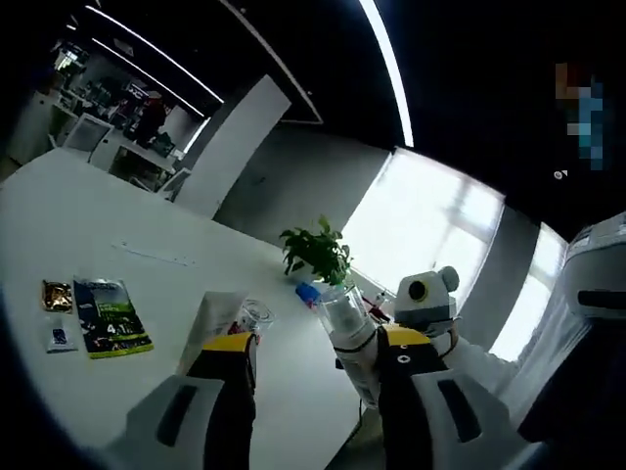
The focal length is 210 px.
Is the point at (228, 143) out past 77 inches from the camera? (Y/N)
Y
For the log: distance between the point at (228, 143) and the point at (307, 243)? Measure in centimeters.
about 225.5 centimeters
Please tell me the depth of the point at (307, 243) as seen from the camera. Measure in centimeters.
about 104.6 centimeters
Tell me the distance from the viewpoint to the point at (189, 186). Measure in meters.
about 2.334 meters
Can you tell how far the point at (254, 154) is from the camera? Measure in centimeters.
about 376.1 centimeters
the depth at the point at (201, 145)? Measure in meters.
about 2.345 meters
